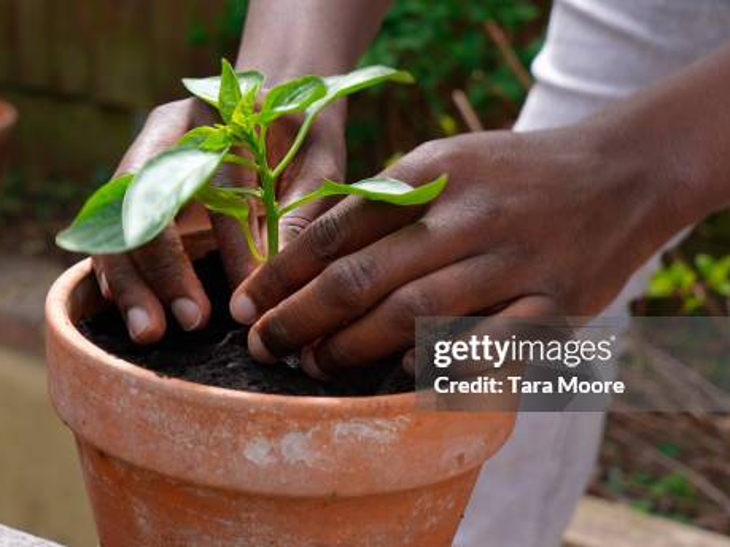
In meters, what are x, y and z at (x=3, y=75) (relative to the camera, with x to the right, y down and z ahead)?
(-1.04, -0.57, 3.69)

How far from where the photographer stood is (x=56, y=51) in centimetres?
359

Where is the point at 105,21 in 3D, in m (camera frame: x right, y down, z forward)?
(-0.70, -0.68, 3.49)

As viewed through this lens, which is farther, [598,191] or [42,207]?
[42,207]

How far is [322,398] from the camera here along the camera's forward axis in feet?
3.00

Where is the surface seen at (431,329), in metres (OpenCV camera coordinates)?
(0.05, 0.04, 0.98)

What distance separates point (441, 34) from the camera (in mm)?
2852

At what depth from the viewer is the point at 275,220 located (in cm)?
103

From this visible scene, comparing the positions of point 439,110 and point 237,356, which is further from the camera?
point 439,110

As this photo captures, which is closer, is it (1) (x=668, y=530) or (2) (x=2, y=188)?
(1) (x=668, y=530)

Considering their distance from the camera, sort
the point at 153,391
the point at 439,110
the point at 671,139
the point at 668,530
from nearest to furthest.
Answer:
the point at 153,391, the point at 671,139, the point at 668,530, the point at 439,110

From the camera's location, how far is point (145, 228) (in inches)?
33.5

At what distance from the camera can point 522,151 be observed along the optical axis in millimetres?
1019

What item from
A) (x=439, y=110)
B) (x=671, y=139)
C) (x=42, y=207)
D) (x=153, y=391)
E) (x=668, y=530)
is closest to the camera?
(x=153, y=391)

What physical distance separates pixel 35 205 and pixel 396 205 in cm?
273

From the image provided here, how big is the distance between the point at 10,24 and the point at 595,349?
2817mm

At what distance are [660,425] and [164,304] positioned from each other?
74.0 inches

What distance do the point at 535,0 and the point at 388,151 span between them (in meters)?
0.52

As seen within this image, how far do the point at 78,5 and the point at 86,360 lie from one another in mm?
2747

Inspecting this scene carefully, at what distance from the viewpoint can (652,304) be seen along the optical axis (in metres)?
3.05

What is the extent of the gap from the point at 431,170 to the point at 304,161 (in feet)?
0.72

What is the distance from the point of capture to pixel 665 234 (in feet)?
3.59

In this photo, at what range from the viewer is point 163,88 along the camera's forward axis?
11.4 ft
